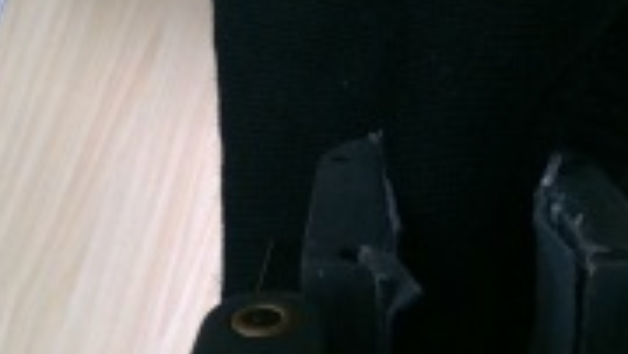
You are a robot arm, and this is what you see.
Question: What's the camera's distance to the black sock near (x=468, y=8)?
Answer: I'd estimate 8.7 centimetres.

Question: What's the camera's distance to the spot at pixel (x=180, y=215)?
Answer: I'd estimate 38.3 centimetres.

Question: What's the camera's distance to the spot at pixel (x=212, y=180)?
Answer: I'd estimate 37.7 centimetres.

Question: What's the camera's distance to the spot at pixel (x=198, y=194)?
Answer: I'd estimate 38.0 centimetres.

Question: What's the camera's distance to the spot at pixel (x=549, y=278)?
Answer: I'd estimate 8.4 centimetres.

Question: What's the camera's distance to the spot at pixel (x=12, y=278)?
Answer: I'd estimate 42.7 centimetres.

